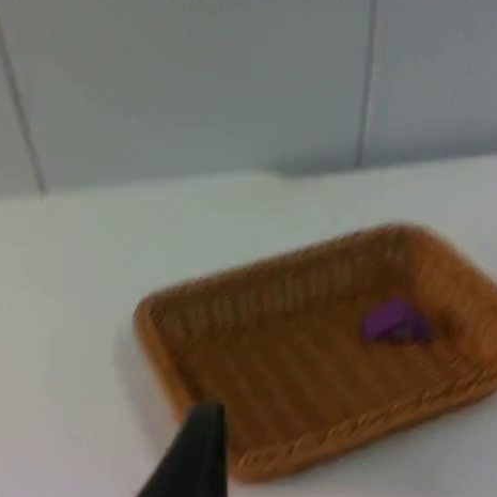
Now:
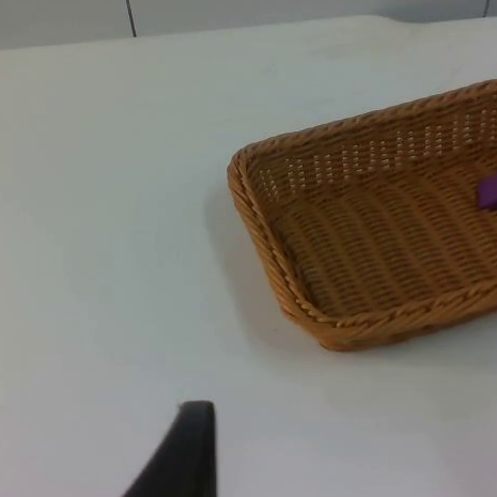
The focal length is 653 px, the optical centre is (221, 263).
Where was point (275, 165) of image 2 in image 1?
[178, 309]
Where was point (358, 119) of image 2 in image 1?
[251, 265]
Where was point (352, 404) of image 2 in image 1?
out of view
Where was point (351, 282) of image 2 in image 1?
[254, 418]
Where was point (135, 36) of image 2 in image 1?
[42, 192]
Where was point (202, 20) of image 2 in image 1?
[107, 178]
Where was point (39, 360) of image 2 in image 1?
out of view
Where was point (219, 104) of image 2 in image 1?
[125, 253]
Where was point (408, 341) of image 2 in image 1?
[311, 472]
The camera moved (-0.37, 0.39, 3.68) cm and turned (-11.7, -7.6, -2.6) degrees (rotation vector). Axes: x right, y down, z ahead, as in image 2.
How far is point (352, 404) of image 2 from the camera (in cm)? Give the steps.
Same point in image 1: out of view, so can't triangulate
Depth ≈ 44.4 cm
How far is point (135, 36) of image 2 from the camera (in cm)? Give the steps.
Same point in image 1: (42, 192)
Lens distortion: small
Corrected for the turn = (42, 192) rotated by (11.7, 7.6, 2.6) degrees = (133, 49)
Shift in y = 49 − 36 = 13 px
Pixels from centre = 49 − 263 = -214 px
Depth = (focal length × move down − pixels from centre × move ahead) ÷ shift = (653 × 0.39 − (-214) × 3.68) ÷ 13 = (254.67 − (-787.52)) ÷ 13 = 1042.19 ÷ 13 = 80.2 cm
